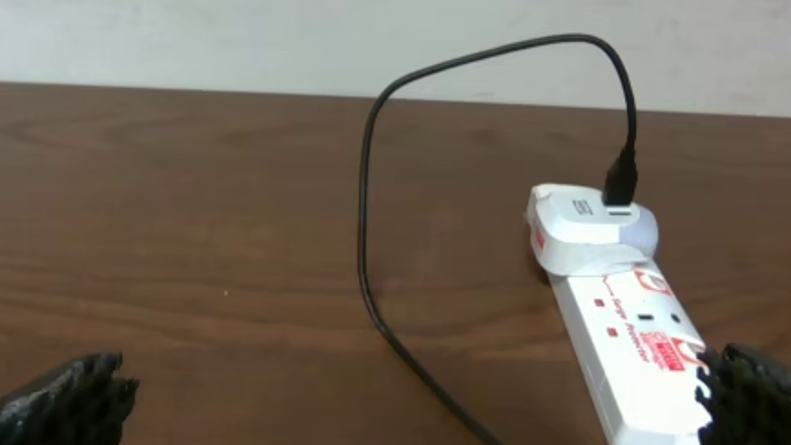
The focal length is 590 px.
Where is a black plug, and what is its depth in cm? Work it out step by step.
Location: (622, 172)
Edge pixels: (616, 205), (628, 146)
Size in pixels = √((628 - 616)² + (205 - 146)²) = 60 px
Actual size ≈ 3.6 cm
Distance = focal length × actual size / size in pixels = 590 × 3.6 / 60 = 35.4 cm
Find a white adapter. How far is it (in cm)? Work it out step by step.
Location: (595, 239)
Edge pixels: (571, 338), (675, 297)
Size in pixels = √((675 - 571)² + (338 - 297)²) = 112 px
Actual size ≈ 6.5 cm
Distance = focal length × actual size / size in pixels = 590 × 6.5 / 112 = 34.2 cm
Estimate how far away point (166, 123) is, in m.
0.548
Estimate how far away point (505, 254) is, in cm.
40.2
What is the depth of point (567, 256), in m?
0.340
